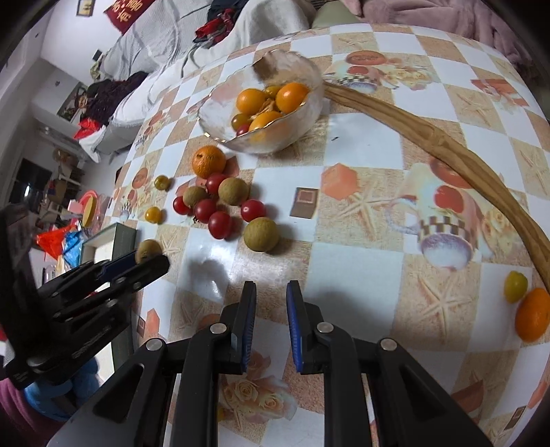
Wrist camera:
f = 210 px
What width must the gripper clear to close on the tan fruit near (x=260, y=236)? 0.026 m
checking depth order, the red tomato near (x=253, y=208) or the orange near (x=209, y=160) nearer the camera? The red tomato
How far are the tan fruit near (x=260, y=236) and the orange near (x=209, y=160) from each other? 0.101 m
